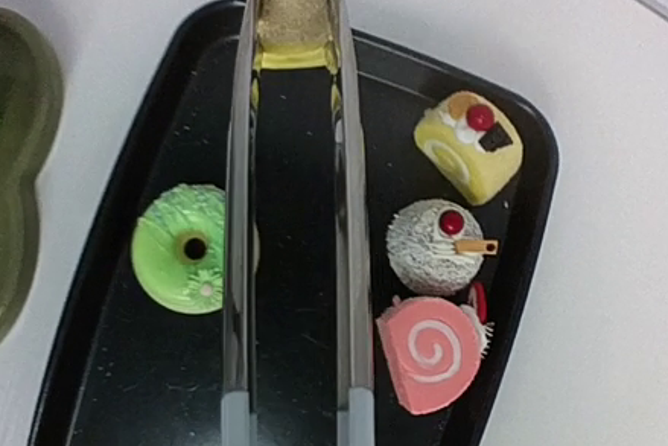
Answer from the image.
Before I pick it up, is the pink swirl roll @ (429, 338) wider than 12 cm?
no
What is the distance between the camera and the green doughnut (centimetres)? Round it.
27 cm
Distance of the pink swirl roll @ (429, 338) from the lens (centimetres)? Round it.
26 cm
